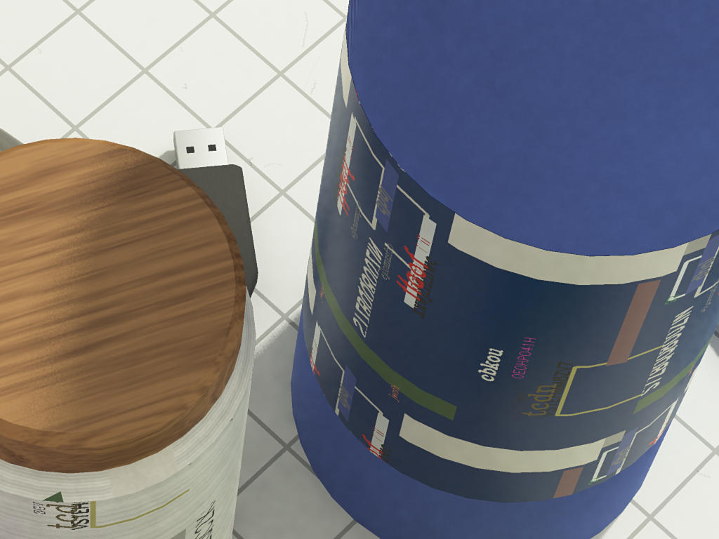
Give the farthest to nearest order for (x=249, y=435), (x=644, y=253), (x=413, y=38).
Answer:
(x=249, y=435)
(x=644, y=253)
(x=413, y=38)

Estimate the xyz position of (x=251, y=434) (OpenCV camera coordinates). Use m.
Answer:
(-0.025, 0.038, 0.625)

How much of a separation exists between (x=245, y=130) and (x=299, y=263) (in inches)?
1.52

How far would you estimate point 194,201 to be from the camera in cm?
48.0

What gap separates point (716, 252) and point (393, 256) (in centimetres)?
6.1

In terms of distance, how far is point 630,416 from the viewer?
552mm

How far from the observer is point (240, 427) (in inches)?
19.65

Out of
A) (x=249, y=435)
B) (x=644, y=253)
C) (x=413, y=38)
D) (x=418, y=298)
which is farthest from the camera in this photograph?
(x=249, y=435)

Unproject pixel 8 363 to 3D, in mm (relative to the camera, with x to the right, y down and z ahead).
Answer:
(-60, 16, 463)

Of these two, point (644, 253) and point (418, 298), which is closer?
point (644, 253)

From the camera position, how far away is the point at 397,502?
594mm

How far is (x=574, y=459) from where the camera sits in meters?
0.56

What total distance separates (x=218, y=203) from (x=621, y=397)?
139 millimetres

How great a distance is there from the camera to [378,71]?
0.47 m

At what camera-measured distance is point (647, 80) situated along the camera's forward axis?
0.42 metres

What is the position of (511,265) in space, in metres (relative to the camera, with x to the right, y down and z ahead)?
(0.027, -0.001, 0.485)

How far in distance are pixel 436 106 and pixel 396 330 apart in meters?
0.08

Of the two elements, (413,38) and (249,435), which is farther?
(249,435)

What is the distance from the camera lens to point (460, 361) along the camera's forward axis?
0.52 metres

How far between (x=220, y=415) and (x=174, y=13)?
21.4 cm

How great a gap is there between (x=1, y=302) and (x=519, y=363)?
0.11 metres

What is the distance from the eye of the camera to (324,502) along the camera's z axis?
0.62 metres

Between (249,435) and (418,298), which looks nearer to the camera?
(418,298)
